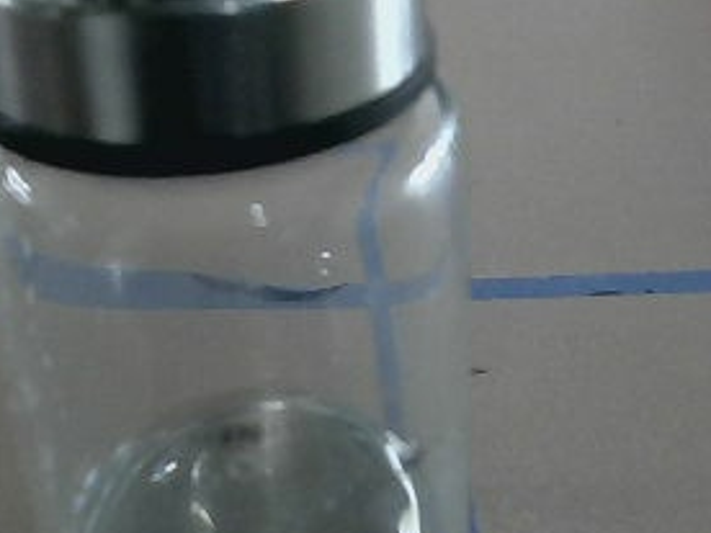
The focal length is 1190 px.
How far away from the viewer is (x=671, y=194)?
0.395 m

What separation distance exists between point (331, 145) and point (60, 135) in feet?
0.103

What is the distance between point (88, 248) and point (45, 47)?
26mm

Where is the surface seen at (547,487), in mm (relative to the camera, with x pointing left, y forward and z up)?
(-45, 287, -52)

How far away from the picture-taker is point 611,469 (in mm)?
292

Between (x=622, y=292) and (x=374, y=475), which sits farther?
(x=622, y=292)

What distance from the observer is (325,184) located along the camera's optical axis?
14.7 cm

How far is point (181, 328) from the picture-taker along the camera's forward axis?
0.142 m

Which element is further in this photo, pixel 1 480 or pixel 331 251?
pixel 1 480

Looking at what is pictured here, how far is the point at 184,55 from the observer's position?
118 millimetres

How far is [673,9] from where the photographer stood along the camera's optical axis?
0.523 m

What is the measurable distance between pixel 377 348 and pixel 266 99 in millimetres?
48

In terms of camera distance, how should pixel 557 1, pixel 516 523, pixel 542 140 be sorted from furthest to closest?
pixel 557 1, pixel 542 140, pixel 516 523

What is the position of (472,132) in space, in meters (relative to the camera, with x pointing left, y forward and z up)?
(-0.042, 0.434, 0.049)

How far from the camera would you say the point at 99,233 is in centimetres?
13.3

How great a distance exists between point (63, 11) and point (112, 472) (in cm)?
6.1

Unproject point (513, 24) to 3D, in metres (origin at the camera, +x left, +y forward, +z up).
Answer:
(-0.068, 0.515, 0.105)

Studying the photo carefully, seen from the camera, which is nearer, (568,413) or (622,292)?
(568,413)

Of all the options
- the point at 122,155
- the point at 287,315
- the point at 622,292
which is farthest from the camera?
the point at 622,292

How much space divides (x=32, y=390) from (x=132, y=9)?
0.056 metres

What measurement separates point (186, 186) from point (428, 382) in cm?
5.5

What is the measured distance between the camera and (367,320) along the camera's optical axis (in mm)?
158

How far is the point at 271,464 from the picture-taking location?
5.90 inches
